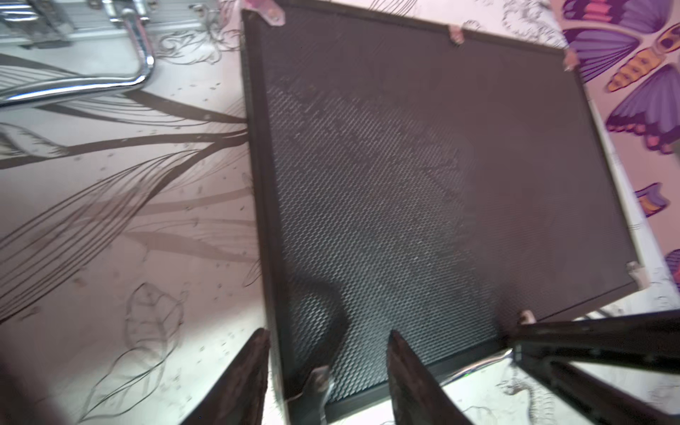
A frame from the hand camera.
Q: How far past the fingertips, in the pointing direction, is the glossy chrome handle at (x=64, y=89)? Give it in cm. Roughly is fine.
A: Approximately 9 cm.
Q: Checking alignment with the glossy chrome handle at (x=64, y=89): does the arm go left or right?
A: Looks like left.
